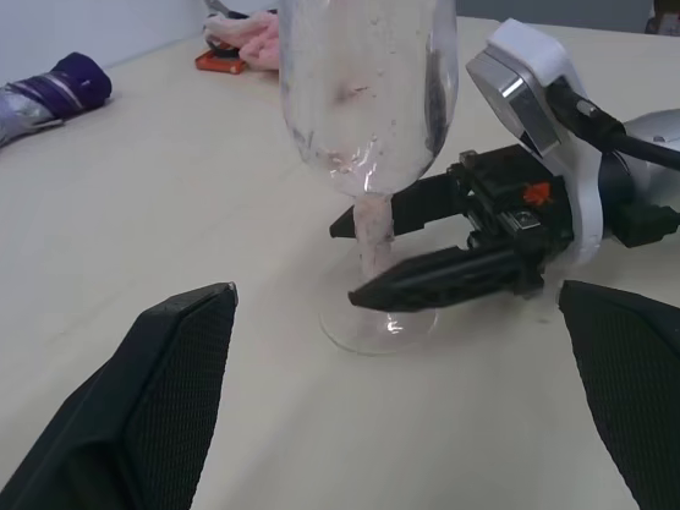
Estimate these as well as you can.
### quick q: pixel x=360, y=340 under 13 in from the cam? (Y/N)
Y

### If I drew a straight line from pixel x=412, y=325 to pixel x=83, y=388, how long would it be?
roughly 8 in

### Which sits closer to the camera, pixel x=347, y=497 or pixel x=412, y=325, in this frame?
Pixel x=347, y=497, by the look of it.

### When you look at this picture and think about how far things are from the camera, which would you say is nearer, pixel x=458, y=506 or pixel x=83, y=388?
Should be pixel x=83, y=388.

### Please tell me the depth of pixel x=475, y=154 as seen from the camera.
Pixel x=475, y=154 sits about 10 in away.

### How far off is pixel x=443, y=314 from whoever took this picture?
It's about 10 in away.

